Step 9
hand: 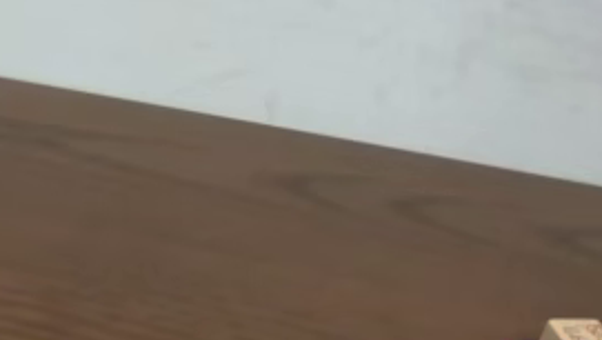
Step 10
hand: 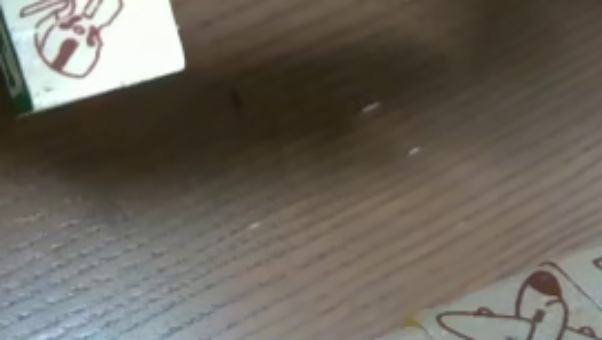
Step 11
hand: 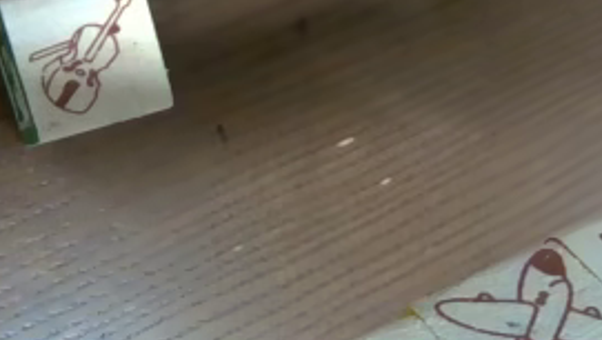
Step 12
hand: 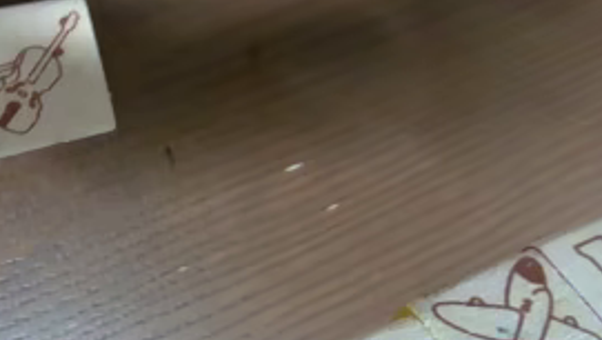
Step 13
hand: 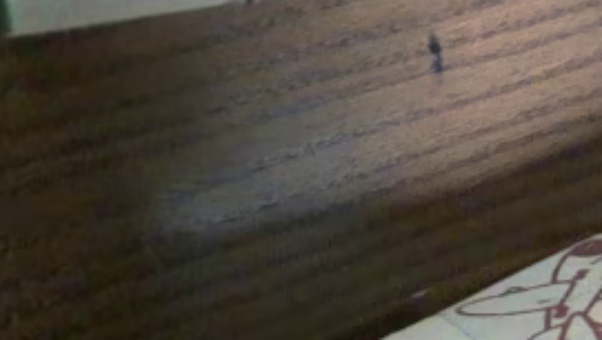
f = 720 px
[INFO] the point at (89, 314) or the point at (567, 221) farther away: the point at (567, 221)
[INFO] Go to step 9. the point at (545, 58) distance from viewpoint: 22.8 inches
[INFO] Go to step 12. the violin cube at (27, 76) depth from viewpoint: 5.8 inches
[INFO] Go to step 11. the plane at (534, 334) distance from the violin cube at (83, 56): 4.0 inches
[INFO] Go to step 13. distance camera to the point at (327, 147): 3.6 inches
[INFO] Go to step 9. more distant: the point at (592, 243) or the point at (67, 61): the point at (67, 61)
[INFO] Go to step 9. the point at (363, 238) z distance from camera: 19.0 inches
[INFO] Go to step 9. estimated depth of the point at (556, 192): 23.5 inches
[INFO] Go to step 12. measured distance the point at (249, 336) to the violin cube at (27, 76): 3.9 inches
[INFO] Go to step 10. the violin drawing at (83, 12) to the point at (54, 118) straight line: 1.4 inches
